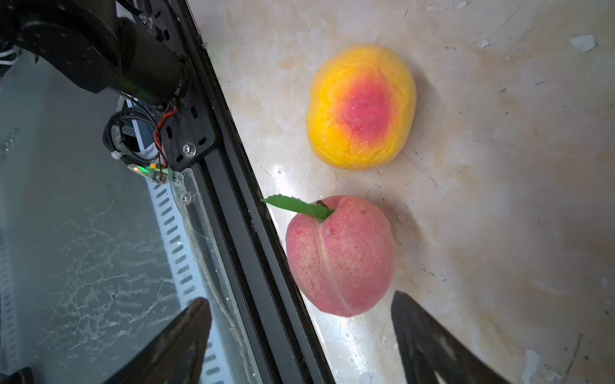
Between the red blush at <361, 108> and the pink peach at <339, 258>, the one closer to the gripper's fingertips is the pink peach.
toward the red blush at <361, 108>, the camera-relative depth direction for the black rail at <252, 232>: closer
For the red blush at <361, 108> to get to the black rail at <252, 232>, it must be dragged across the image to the left.
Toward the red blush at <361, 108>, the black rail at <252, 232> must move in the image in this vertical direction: up.
